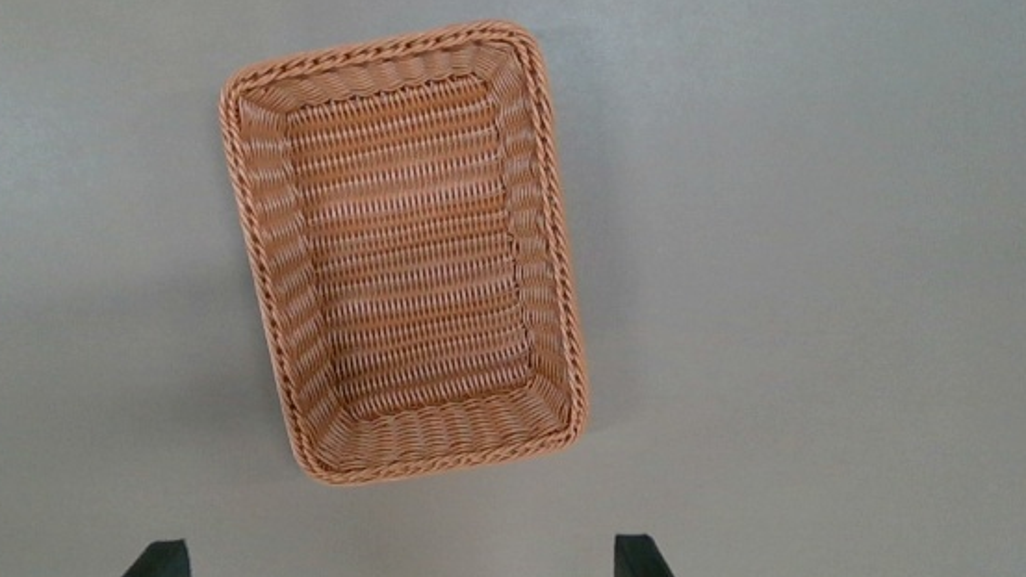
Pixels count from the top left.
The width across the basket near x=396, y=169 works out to 9 inches.
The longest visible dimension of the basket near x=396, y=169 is 13 inches.
